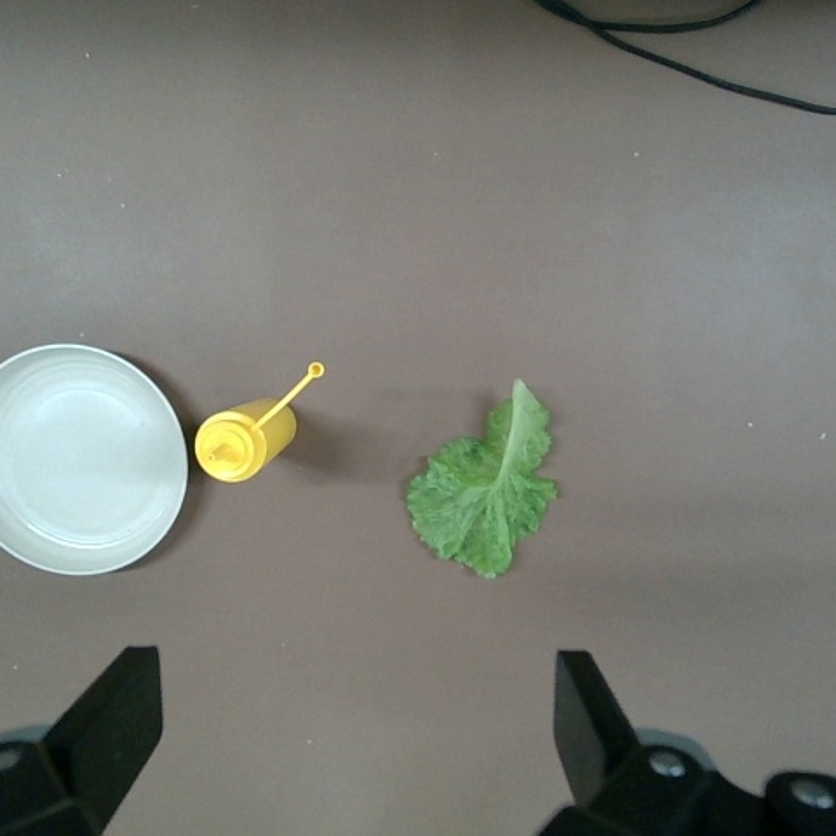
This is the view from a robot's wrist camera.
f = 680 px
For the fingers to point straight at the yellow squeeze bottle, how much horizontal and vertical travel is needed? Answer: 9.5 cm to the left and 1.6 cm up.
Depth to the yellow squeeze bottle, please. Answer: 43.3 cm.
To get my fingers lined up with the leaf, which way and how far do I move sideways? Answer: 7.5 cm to the right.
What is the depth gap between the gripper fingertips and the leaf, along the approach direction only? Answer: 40.2 cm.
